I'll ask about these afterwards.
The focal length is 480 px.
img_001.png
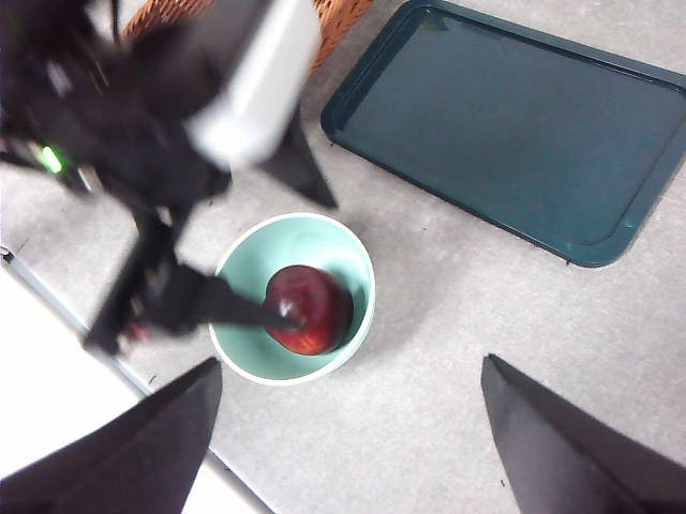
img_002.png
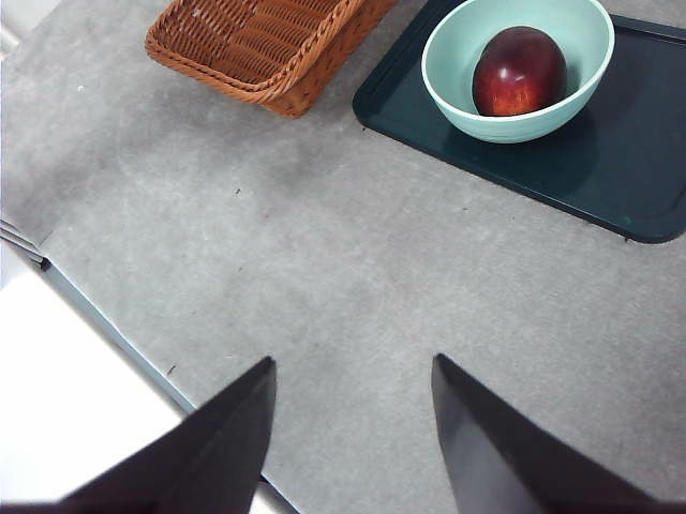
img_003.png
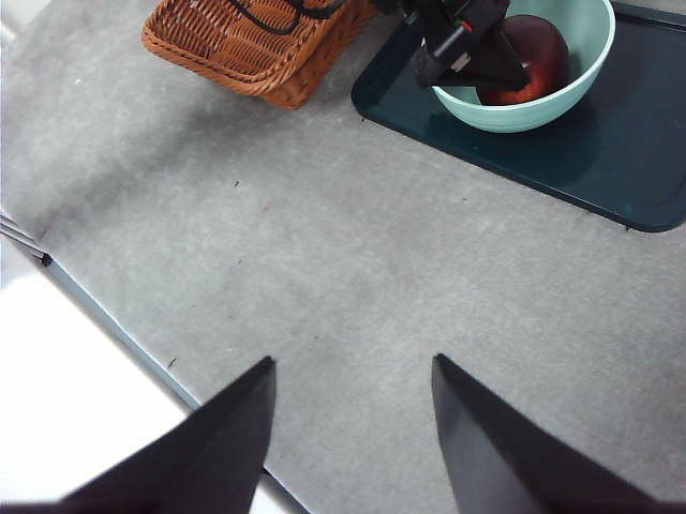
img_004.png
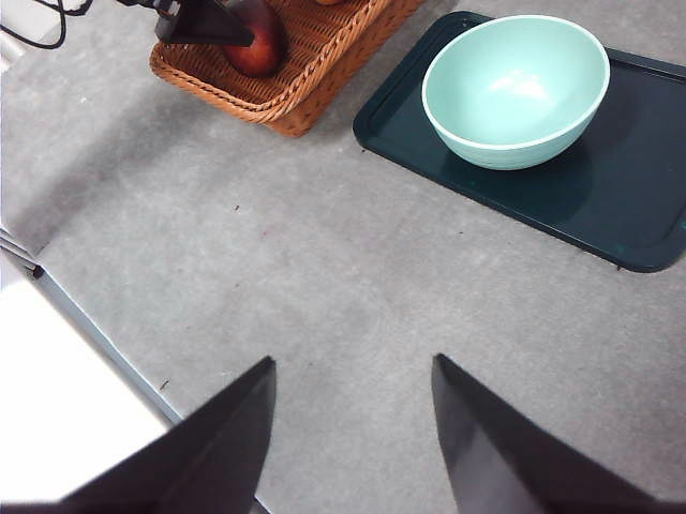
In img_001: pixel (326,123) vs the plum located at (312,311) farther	Pixel (326,123).
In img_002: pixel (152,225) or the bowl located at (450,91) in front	The bowl located at (450,91).
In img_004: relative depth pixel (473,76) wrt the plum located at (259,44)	-6.7 cm.
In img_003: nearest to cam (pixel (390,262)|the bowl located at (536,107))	The bowl located at (536,107).
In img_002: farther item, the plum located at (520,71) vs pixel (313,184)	Pixel (313,184).
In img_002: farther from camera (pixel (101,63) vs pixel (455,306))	Pixel (101,63).
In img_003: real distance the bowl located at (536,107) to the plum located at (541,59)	4.0 cm.
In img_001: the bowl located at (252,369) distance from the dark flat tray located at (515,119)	27.2 cm.
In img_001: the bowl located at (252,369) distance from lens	30.3 cm.
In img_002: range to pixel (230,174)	43.5 cm.
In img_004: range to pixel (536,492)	6.8 cm.
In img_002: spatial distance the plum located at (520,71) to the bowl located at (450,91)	5.7 cm.
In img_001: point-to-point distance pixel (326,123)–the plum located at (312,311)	19.2 cm.
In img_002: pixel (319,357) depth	33.3 cm.
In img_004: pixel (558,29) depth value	34.1 cm.
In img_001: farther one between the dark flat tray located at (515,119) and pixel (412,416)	The dark flat tray located at (515,119).
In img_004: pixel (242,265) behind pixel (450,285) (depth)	6.0 cm.
